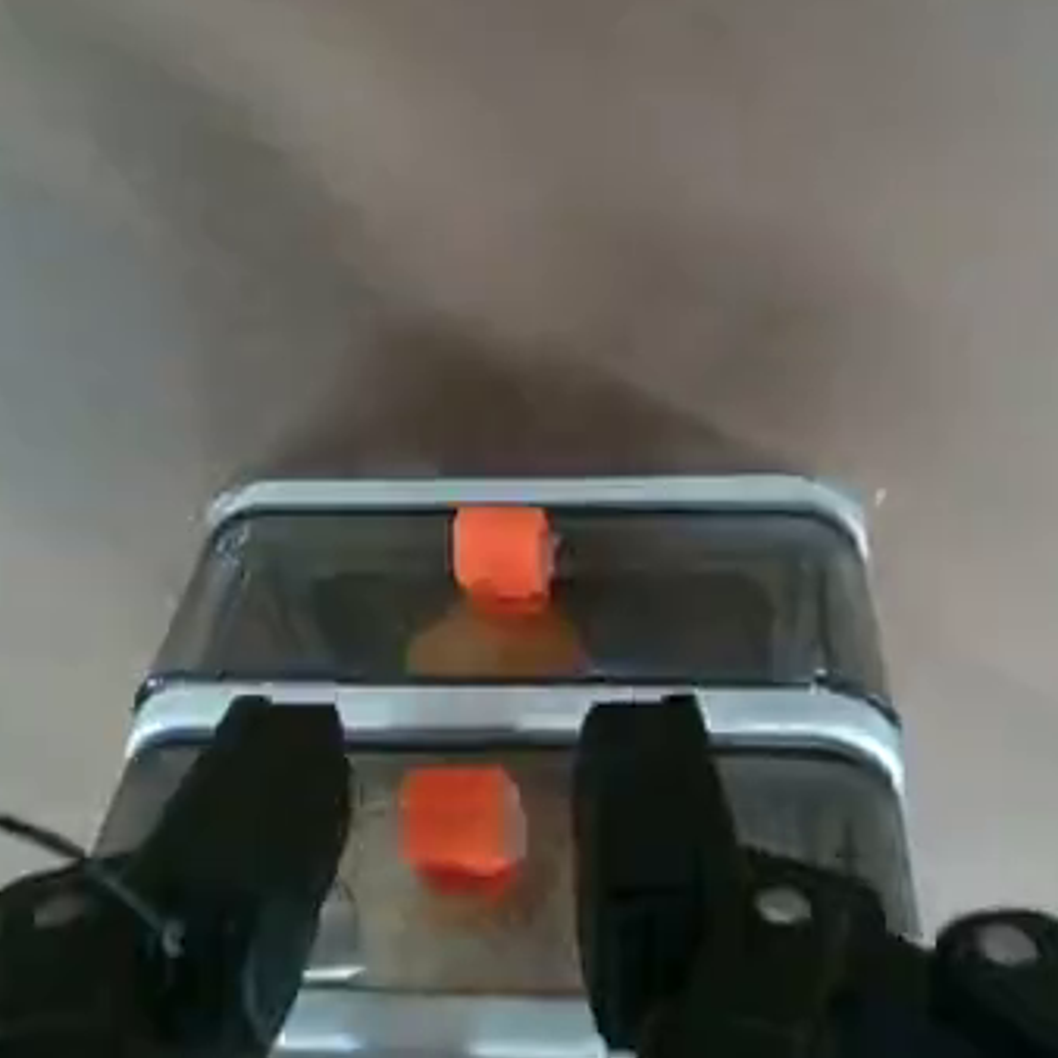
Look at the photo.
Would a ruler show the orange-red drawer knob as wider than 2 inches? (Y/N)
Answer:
N
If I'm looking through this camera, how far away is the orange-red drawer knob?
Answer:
6.6 inches
